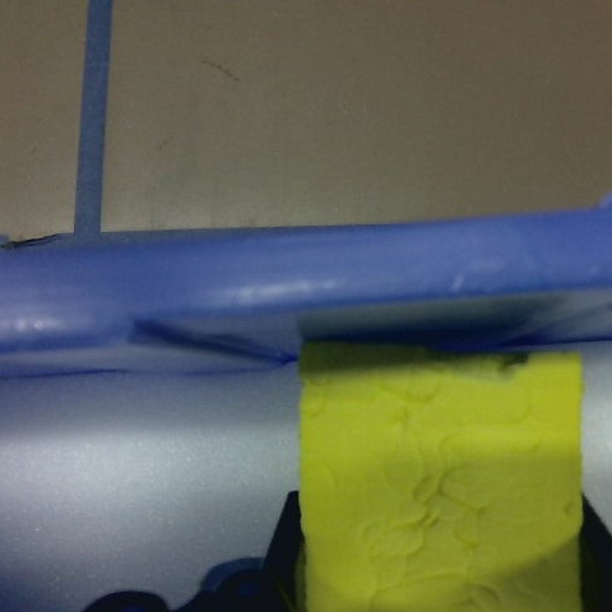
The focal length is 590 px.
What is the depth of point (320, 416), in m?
0.126
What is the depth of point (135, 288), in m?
0.085
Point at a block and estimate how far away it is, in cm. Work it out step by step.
Location: (439, 480)
Endpoints: (301, 476), (580, 476)
Apparent size = 580 − 301 = 279 px
Physical size ≈ 5.9 cm
Depth = focal length × physical size ÷ apparent size = 590 × 5.9 ÷ 279 = 12.5 cm
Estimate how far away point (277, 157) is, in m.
0.229
